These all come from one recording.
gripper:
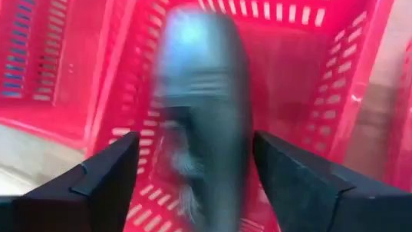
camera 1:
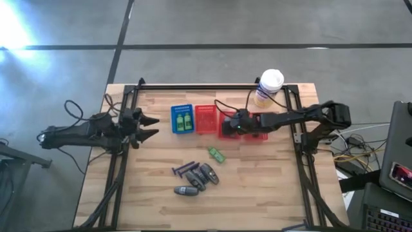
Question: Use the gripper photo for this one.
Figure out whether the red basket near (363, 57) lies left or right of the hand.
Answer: Right

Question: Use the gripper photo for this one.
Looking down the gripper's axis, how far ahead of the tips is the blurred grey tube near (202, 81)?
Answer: 1.5 cm

